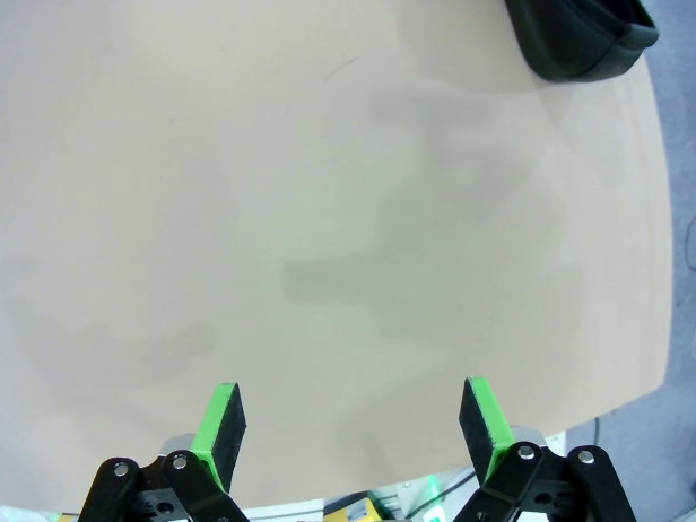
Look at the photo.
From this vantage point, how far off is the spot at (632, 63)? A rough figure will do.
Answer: 184 mm
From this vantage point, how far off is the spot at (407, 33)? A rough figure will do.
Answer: 247 mm
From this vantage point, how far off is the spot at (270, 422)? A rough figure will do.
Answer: 309 mm
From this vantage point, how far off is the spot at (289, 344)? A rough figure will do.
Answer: 294 mm
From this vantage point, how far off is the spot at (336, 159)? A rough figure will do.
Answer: 265 mm
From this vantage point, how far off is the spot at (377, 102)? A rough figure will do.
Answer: 258 mm
